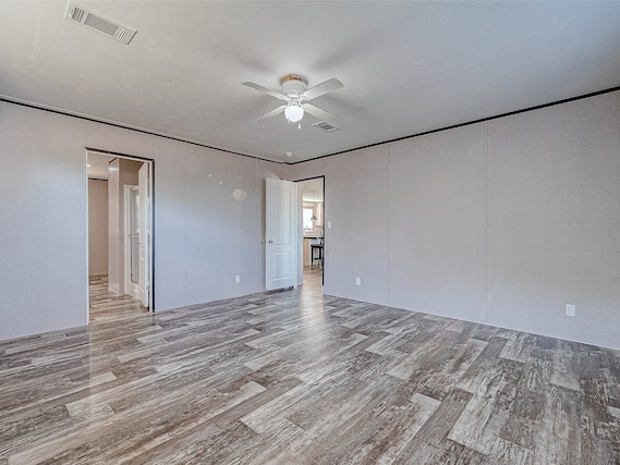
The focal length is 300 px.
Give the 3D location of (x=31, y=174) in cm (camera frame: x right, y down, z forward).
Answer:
(-321, -66, 336)

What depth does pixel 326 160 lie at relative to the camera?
19.4 feet

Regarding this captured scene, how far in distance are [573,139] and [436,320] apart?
2633 millimetres

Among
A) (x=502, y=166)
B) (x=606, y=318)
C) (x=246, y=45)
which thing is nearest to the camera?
(x=246, y=45)

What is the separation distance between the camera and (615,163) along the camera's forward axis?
3268 millimetres

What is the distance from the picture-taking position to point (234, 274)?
18.1 ft

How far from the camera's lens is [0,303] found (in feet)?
10.4

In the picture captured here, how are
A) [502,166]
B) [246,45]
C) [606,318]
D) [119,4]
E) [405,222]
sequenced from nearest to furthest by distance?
[119,4]
[246,45]
[606,318]
[502,166]
[405,222]

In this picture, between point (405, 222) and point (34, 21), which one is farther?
point (405, 222)

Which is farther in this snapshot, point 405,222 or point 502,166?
point 405,222

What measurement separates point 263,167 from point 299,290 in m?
2.60

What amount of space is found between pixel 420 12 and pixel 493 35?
671 mm

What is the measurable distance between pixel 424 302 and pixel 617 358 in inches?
79.1

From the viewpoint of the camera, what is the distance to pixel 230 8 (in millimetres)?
1947

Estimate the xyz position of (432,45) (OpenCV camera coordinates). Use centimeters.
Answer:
(94, -145, 238)

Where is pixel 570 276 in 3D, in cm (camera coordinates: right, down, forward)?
(288, 48, 350)

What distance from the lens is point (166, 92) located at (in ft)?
10.1

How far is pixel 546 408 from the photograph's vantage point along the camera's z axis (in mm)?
2207

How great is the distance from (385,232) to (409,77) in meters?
2.61

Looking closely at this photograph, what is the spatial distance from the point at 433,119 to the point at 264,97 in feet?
7.26

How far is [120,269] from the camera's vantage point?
18.4ft

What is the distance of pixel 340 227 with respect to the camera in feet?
18.6
